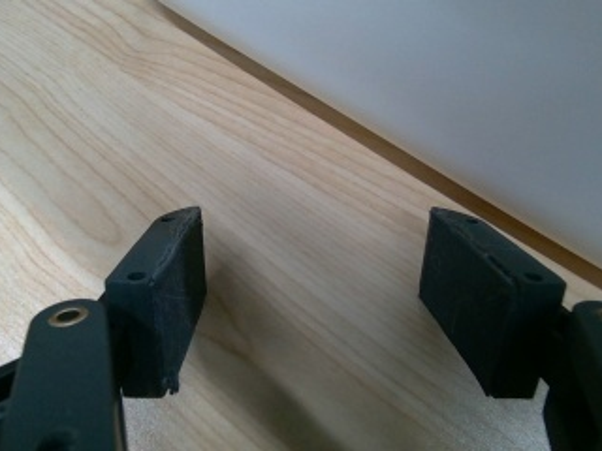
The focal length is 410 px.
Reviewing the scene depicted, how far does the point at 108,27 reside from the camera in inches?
6.11

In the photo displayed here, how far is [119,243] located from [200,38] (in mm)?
89

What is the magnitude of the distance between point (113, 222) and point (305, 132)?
6.5cm

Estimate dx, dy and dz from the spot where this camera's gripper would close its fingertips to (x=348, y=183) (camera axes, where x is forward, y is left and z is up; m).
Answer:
(0.011, -0.011, 0.019)

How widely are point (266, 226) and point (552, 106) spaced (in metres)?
0.072

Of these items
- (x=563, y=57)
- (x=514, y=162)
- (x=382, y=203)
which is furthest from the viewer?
(x=382, y=203)

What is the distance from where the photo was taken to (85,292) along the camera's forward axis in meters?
0.103

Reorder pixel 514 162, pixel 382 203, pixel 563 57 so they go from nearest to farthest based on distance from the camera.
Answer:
pixel 563 57
pixel 514 162
pixel 382 203

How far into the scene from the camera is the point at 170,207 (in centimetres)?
11.7

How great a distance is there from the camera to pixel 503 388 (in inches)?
2.89

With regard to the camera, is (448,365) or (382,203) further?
(382,203)

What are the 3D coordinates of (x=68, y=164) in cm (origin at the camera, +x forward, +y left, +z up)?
(12.2, 7.2, 1.9)

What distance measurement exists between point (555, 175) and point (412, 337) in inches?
1.92

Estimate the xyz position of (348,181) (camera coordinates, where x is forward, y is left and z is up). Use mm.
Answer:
(124, -14, 13)

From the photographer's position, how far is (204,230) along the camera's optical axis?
4.46 inches

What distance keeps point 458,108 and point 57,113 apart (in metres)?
0.124

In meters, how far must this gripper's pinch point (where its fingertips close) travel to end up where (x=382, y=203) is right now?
0.025

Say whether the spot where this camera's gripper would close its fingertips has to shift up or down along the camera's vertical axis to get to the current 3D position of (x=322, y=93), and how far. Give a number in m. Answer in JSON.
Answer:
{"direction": "up", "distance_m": 0.046}

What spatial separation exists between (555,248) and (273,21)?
3.95 inches

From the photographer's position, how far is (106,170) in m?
0.122

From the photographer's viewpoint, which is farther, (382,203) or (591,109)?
(382,203)

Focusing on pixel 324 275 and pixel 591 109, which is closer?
pixel 591 109

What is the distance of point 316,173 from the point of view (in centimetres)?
12.5

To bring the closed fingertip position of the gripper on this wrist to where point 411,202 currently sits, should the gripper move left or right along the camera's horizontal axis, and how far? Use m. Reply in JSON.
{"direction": "right", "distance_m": 0.029}

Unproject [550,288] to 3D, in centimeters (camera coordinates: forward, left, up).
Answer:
(6.7, -4.0, -1.0)

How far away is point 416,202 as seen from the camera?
121mm

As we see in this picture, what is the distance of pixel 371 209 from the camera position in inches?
4.69
